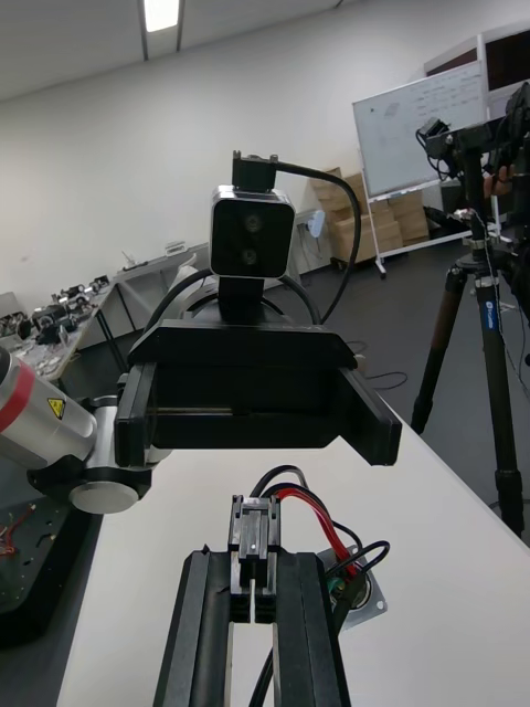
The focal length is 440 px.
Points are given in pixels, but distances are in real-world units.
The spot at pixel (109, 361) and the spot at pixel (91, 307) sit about 0.98 meters from each other.
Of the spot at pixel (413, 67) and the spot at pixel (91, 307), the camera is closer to the spot at pixel (91, 307).
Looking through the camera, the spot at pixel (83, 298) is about 3.93 meters away.
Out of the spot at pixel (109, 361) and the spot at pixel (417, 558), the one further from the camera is the spot at pixel (109, 361).
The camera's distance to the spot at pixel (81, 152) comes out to 4.54 meters.
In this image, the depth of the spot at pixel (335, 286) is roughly 4.72 meters.
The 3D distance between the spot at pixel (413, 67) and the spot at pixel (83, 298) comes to 4.34 meters.
